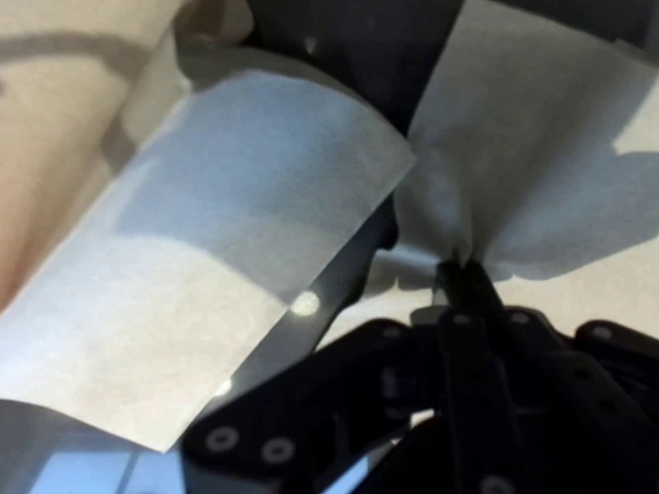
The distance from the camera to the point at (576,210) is 15.5 centimetres.
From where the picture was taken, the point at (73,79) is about 14.5 centimetres away.
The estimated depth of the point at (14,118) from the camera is 15.0 centimetres.
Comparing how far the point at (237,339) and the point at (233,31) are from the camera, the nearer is the point at (233,31).
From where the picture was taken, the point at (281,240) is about 16.4 centimetres away.
